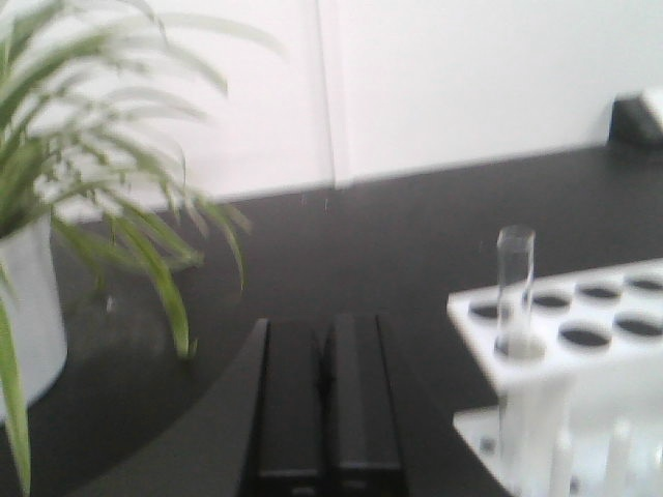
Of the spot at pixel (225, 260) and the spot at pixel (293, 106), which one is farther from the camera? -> Comparing the spot at pixel (293, 106) with the spot at pixel (225, 260), the object at greater depth is the spot at pixel (293, 106).
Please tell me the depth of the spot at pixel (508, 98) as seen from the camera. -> Relative to the camera, the spot at pixel (508, 98) sits at a depth of 78.4 centimeters.
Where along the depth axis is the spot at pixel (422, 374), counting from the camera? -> The picture puts the spot at pixel (422, 374) at a depth of 37.2 centimeters.
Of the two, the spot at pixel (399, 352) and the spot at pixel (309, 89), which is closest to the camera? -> In the comparison between the spot at pixel (399, 352) and the spot at pixel (309, 89), the closer to the camera is the spot at pixel (399, 352).
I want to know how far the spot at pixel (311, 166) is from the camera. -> The depth of the spot at pixel (311, 166) is 78.8 centimeters.
